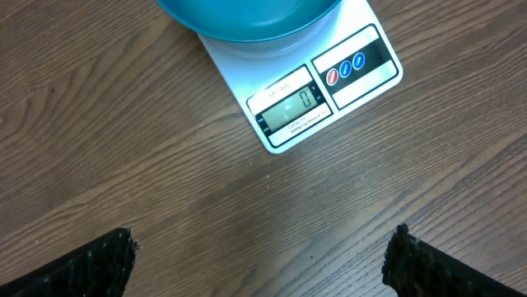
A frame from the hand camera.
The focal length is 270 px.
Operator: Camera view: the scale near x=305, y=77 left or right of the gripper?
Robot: right
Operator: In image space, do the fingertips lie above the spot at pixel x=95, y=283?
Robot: yes
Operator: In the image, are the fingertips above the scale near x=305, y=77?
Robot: no
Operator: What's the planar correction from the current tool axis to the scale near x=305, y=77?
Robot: 3.9 centimeters right; 2.2 centimeters up
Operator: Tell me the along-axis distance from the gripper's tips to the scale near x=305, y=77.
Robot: 18.8 centimeters
